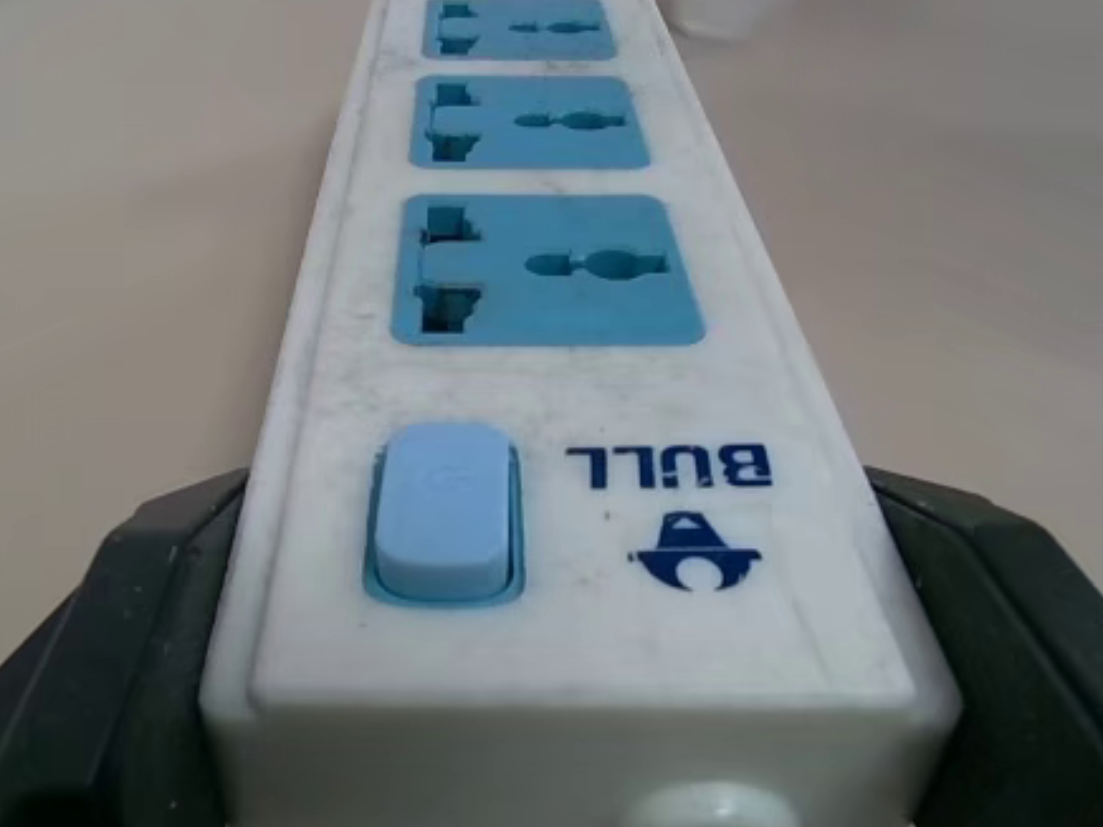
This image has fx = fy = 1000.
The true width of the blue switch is 1.1 cm.
